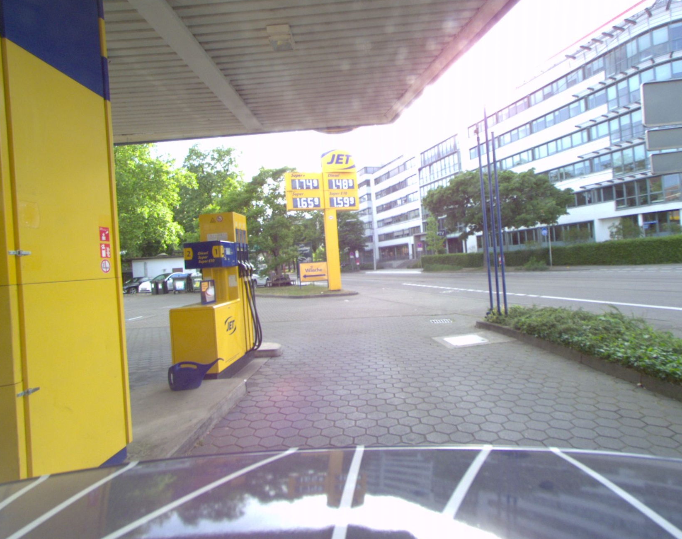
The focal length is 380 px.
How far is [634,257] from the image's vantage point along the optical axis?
2527 cm

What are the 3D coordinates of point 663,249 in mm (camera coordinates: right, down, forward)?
(21408, -1287, 23689)

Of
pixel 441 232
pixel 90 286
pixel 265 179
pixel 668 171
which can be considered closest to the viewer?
pixel 90 286

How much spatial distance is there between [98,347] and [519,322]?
7.16 metres

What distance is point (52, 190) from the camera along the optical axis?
2371mm

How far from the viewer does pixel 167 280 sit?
28.2m

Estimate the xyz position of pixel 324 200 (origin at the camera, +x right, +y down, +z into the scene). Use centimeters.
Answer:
(-83, -383, 2075)

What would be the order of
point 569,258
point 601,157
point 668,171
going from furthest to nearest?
point 601,157
point 569,258
point 668,171

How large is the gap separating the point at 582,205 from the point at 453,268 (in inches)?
569

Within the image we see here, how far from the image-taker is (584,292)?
14.4m

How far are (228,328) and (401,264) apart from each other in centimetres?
5835

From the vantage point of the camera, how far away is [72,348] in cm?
247

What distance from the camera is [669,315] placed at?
9.14 meters

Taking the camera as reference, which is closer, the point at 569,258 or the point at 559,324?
the point at 559,324

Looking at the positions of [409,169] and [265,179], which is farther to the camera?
[409,169]

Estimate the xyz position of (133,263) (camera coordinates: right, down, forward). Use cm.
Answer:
(-1922, -57, 3655)

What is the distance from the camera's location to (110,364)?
9.07ft

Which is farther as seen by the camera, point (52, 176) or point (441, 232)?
point (441, 232)

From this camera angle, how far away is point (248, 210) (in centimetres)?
2919

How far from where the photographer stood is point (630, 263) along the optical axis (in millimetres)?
25603

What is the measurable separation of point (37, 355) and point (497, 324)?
7.69m

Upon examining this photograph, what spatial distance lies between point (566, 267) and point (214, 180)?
1911 inches

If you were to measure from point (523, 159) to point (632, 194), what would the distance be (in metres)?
11.7
